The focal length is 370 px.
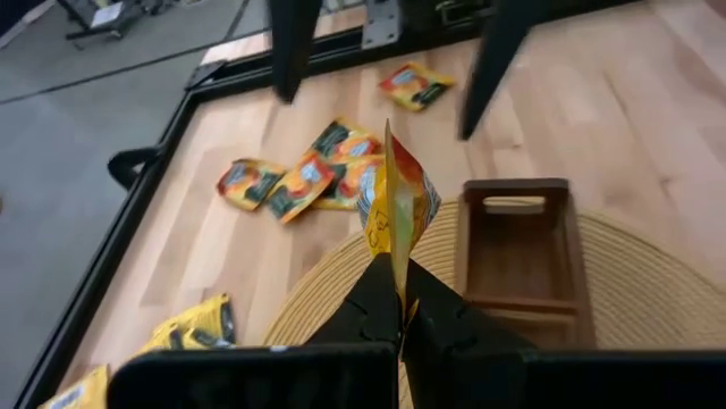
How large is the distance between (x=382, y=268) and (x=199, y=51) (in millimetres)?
2932

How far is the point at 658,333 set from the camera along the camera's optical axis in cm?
22.8

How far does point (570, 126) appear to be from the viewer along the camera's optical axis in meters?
0.339

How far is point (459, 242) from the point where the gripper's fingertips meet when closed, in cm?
14.7

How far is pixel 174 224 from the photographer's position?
1.370 ft

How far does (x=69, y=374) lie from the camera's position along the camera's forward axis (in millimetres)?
337

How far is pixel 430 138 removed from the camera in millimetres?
379

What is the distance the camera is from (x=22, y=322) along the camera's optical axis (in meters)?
1.513

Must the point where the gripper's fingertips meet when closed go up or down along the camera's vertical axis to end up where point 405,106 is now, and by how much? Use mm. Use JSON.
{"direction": "up", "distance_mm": 134}

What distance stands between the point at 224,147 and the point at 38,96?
3.507 meters

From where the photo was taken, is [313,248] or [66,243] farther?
[66,243]

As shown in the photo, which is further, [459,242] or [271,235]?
[271,235]

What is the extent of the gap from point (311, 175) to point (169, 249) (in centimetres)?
17.6

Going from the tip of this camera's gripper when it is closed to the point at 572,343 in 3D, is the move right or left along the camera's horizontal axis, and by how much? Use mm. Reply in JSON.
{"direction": "right", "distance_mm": 104}

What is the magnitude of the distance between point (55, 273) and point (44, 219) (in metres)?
0.449

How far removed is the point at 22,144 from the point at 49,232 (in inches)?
44.04

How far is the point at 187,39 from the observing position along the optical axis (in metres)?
2.716

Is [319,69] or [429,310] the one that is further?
[319,69]

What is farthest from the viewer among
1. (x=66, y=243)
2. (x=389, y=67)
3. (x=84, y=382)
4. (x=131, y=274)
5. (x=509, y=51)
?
(x=66, y=243)

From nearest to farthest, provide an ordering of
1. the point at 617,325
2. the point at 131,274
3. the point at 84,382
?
the point at 617,325
the point at 84,382
the point at 131,274

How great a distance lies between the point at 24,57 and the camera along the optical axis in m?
3.468

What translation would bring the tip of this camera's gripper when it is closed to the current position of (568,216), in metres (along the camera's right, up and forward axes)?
(0.117, 0.014, 0.119)

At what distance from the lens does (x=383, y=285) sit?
0.084 meters

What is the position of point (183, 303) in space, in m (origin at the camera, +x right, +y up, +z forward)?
(-0.175, -0.092, 0.349)

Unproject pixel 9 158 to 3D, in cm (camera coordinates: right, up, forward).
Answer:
(-235.4, 32.3, 240.2)

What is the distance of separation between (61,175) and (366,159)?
2468 millimetres

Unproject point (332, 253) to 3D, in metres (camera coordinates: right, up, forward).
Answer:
(-0.030, -0.042, 0.333)
